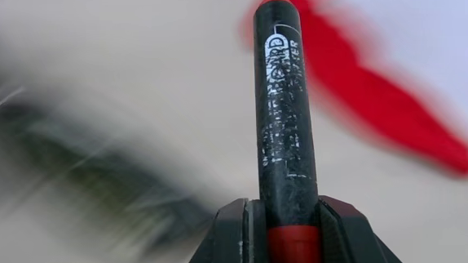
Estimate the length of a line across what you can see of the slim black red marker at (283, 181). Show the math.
Actual size ~ 1.6 cm
Edge pixels: (260, 184), (316, 179)
Apparent size = sqrt((316 - 260)**2 + (184 - 179)**2) = 56 px
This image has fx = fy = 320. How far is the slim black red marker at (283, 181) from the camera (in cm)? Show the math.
Distance = focal length * actual size / apparent size = 320 * 1.6 / 56 = 9.1 cm
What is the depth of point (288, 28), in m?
0.108
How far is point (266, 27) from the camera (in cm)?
10.9
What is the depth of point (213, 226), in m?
0.074
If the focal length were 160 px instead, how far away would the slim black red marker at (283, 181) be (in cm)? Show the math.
Distance = focal length * actual size / apparent size = 160 * 1.6 / 56 = 4.6 cm
